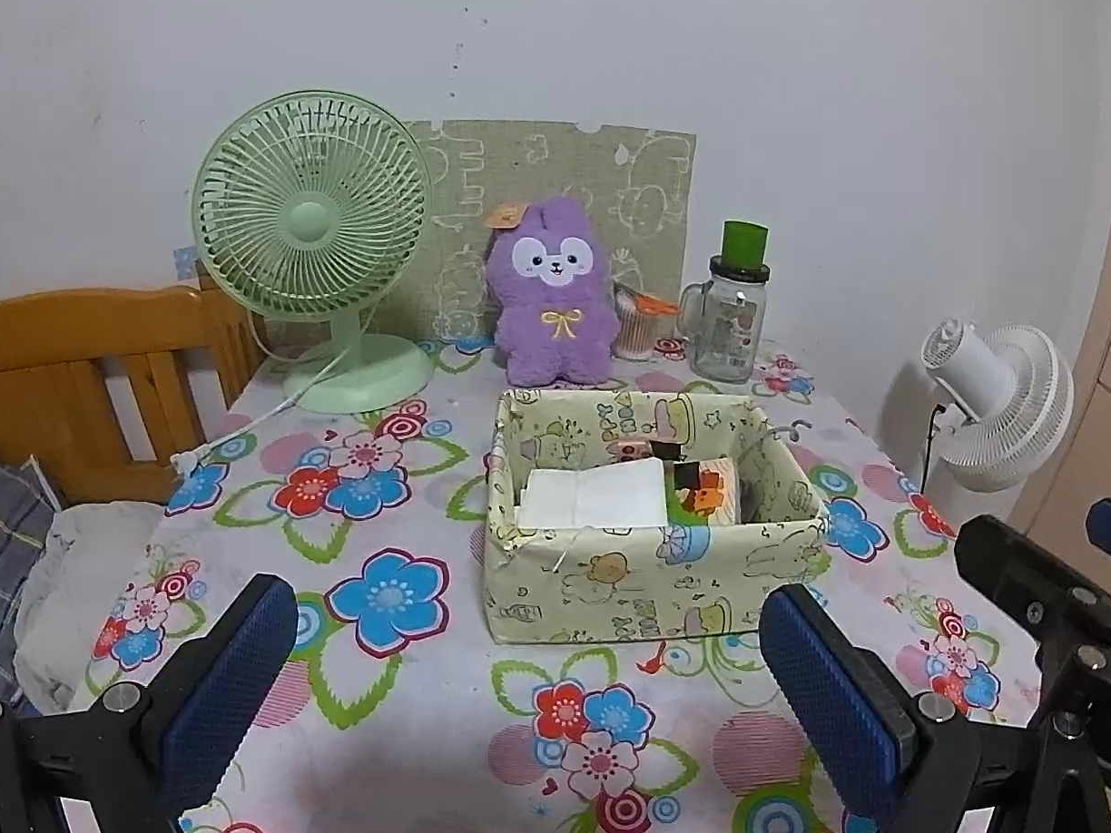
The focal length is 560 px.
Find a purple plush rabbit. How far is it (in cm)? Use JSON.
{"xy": [545, 267], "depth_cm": 59.3}
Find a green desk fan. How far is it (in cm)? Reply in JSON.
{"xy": [309, 201], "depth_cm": 40.7}
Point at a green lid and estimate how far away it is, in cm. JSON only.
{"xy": [742, 250], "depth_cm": 56.7}
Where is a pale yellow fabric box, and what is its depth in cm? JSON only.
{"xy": [586, 582], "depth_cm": 28.6}
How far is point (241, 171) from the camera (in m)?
0.388
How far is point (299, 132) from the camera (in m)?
0.385
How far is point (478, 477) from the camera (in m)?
0.474
